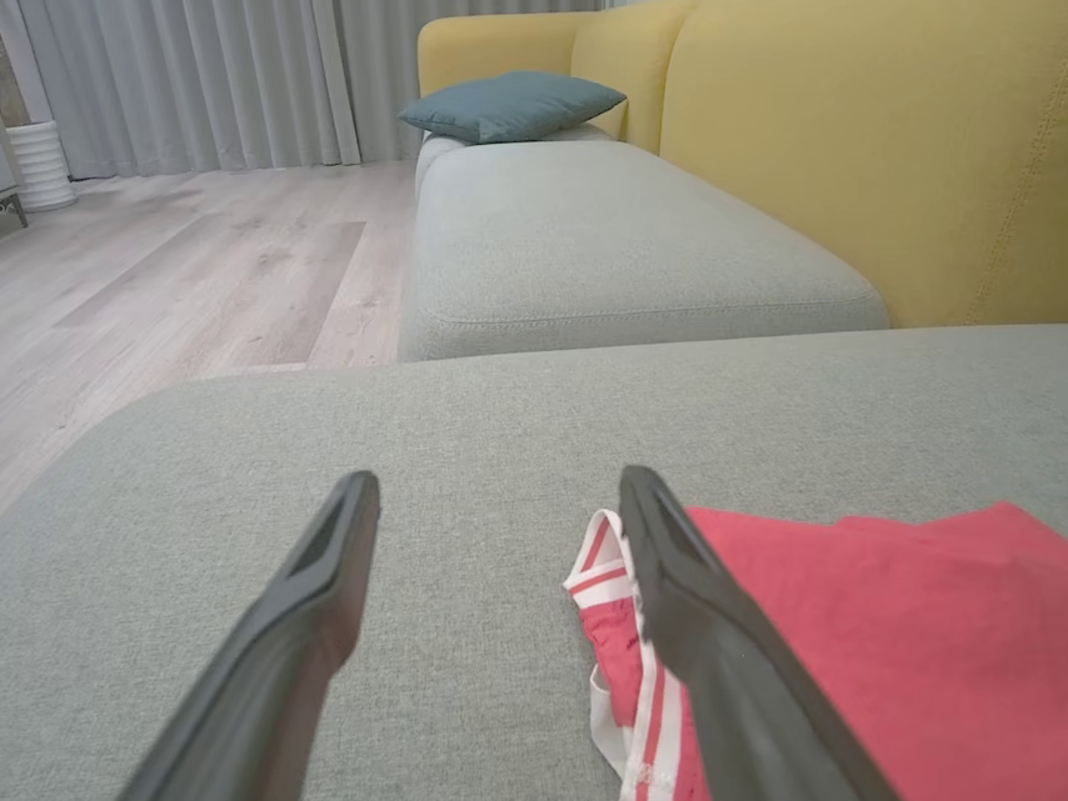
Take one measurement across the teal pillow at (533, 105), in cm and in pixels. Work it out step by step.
Real size ≈ 65.7 cm
Endpoints: (399, 114), (625, 99)
Apparent size = √((625 − 399)² + (114 − 99)²) = 226 px
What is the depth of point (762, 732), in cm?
6.2
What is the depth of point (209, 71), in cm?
324.3
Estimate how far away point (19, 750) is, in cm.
22.7
